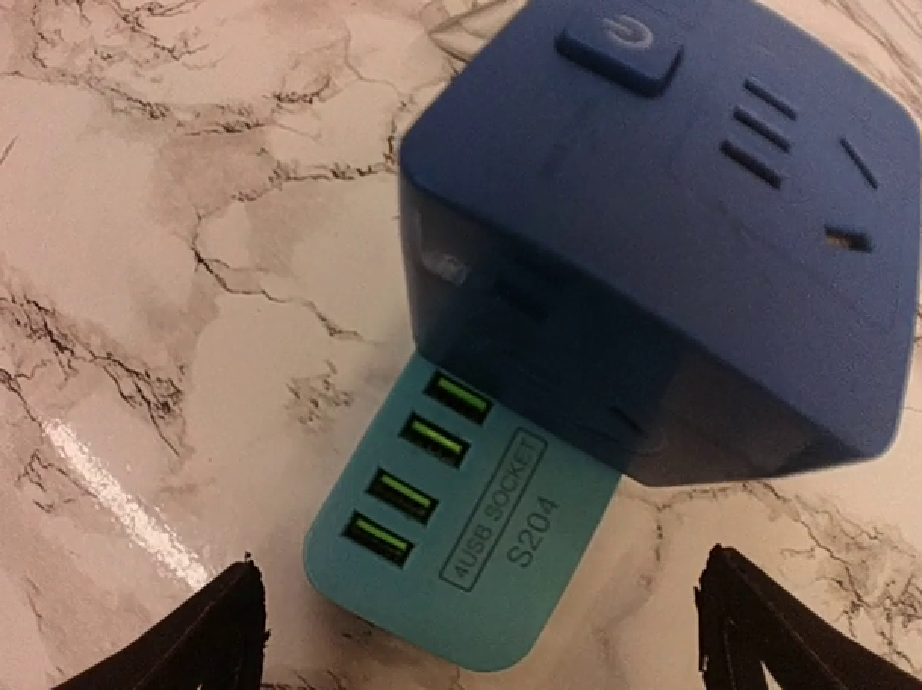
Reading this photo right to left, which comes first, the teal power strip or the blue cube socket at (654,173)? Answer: the blue cube socket
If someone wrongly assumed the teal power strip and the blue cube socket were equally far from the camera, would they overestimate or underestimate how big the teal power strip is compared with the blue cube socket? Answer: underestimate
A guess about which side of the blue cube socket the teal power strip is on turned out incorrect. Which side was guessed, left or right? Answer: right
